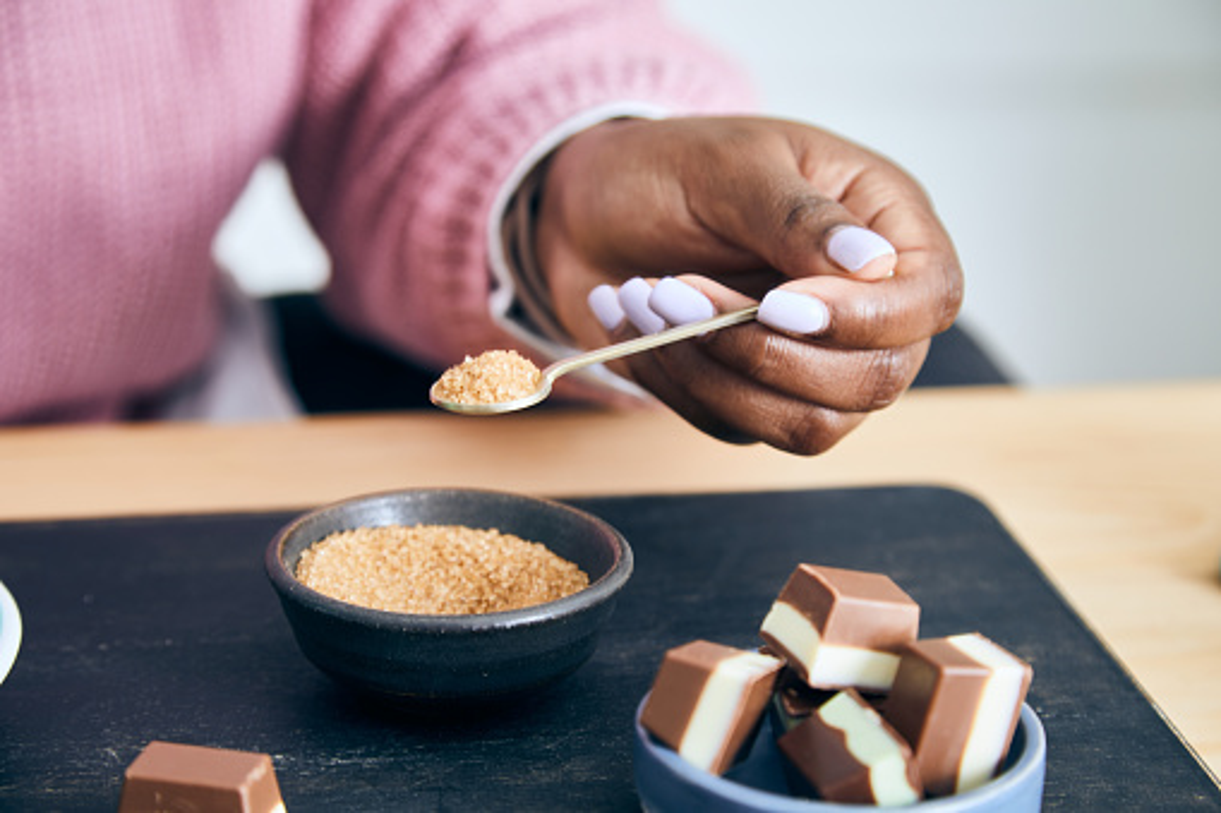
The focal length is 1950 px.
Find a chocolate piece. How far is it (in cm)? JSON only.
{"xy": [840, 627], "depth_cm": 40.2}
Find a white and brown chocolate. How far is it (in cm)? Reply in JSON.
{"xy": [958, 708], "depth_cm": 38.5}
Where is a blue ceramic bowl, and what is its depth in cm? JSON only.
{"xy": [454, 639], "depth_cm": 42.0}
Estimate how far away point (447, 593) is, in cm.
45.9
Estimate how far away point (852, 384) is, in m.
0.504
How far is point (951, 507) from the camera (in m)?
0.585
